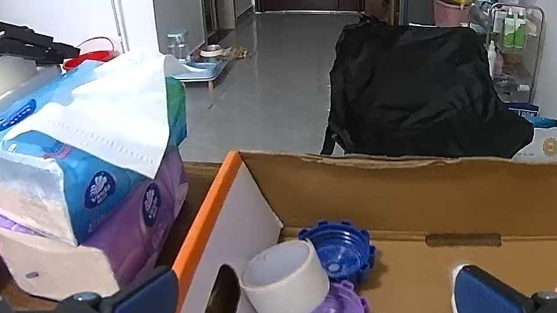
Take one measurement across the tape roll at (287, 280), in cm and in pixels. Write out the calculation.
Physical span ≈ 4.4 cm
Edges: (248, 301), (322, 266)
Span in the image = √((322 − 248)² + (301 − 266)²) = 82 px
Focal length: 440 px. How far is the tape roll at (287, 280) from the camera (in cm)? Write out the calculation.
Depth = focal length × physical span / span in the image = 440 × 4.4 / 82 = 23.6 cm
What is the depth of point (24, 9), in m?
2.320
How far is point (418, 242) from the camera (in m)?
0.307
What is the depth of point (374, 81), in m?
1.306
